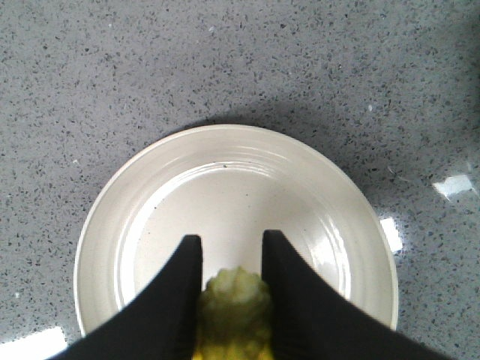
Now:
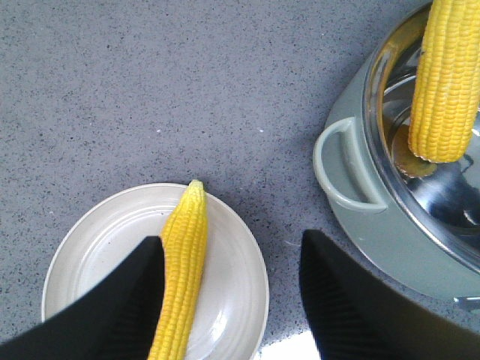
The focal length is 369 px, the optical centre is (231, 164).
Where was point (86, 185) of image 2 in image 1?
[116, 121]
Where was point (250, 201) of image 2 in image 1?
[363, 140]
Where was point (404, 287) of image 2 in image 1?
out of view
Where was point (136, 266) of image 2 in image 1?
on the gripper
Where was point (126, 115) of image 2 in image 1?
[160, 5]
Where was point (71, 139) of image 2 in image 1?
[87, 51]
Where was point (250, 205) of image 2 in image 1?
[363, 146]
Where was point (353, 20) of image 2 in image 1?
out of view
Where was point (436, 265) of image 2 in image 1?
out of view
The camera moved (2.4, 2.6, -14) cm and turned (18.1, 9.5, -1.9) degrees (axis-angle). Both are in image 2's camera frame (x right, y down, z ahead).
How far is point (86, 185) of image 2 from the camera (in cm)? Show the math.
Match in image 1: (116, 121)
Lens distortion: small
With the camera's turn undone = (116, 121) rotated by (-18.1, -9.5, 1.9) degrees = (42, 235)
Disparity in y = 235 - 185 = 50 px
Pixels from centre = 235 - 164 = 71 px
Depth = (focal length * move down - pixels from centre * move ahead) / disparity = (369 * 2.6 - 71 * (-14)) / 50 = (959.4 - (-994)) / 50 = 1953.4 / 50 = 39.1 cm
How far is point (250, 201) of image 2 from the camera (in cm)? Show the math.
Match in image 1: (363, 140)
Lens distortion: small
With the camera's turn undone = (363, 140) rotated by (-18.1, -9.5, 1.9) degrees = (299, 261)
Disparity in y = 261 - 201 = 60 px
Pixels from centre = 261 - 164 = 97 px
Depth = (focal length * move down - pixels from centre * move ahead) / disparity = (369 * 2.6 - 97 * (-14)) / 60 = (959.4 - (-1358)) / 60 = 2317.4 / 60 = 38.6 cm
